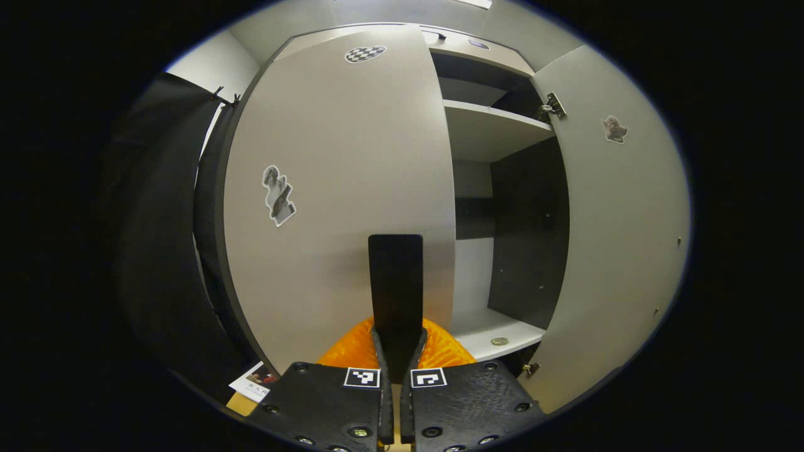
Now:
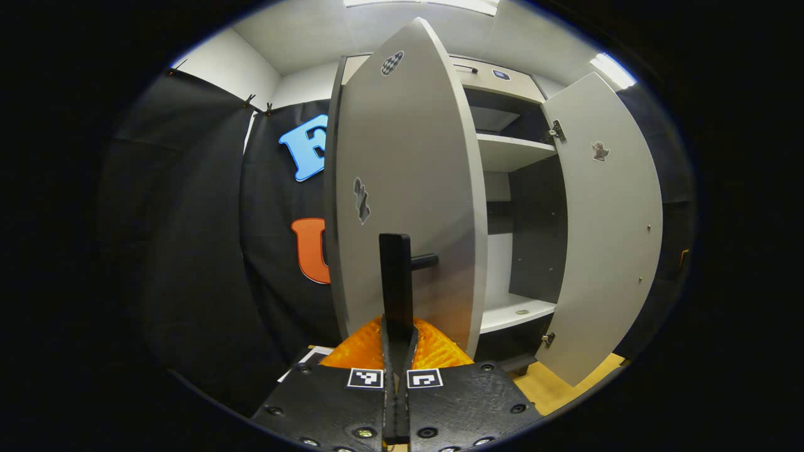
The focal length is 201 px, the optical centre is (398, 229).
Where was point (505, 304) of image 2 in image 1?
[480, 326]
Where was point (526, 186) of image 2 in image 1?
[510, 181]
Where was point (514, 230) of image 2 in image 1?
[496, 234]
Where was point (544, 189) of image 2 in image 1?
[536, 183]
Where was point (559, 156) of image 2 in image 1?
[558, 138]
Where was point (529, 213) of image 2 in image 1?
[515, 214]
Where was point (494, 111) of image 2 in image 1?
[475, 84]
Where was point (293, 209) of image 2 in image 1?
hidden
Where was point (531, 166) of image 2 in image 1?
[519, 153]
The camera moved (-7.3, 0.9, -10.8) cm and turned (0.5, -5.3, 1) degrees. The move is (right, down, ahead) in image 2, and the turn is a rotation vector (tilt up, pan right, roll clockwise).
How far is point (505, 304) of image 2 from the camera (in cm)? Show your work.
Match in image 1: (480, 326)
Lens distortion: too large to triangulate
Depth by eye ≈ 47.1 cm
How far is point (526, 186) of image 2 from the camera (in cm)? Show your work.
Match in image 1: (510, 181)
Lens distortion: too large to triangulate
Depth by eye ≈ 47.1 cm
